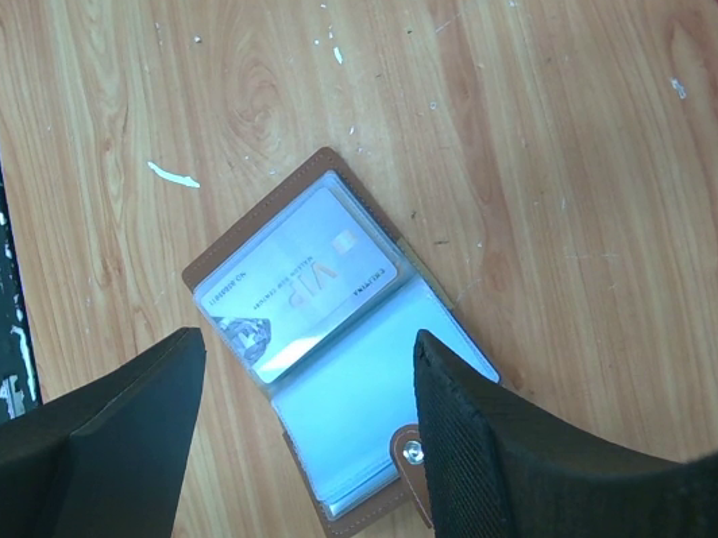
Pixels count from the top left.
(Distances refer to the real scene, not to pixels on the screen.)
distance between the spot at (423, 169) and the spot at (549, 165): 0.056 meters
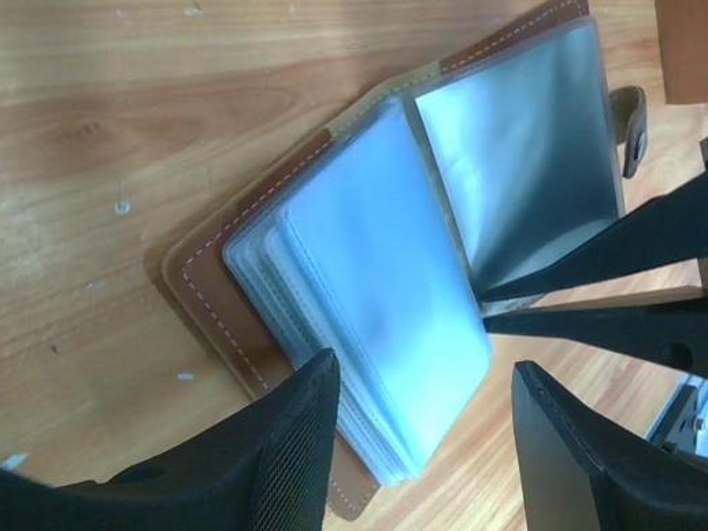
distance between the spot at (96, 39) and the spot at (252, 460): 0.088 meters
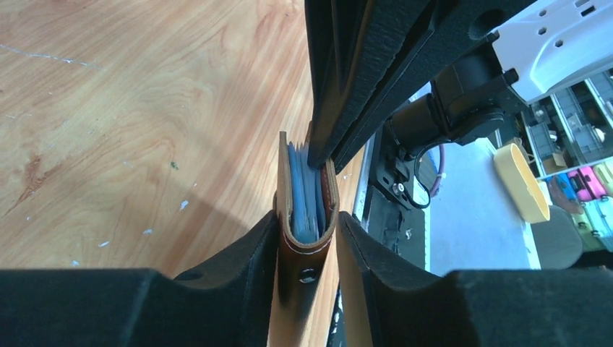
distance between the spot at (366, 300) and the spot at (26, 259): 0.153 meters
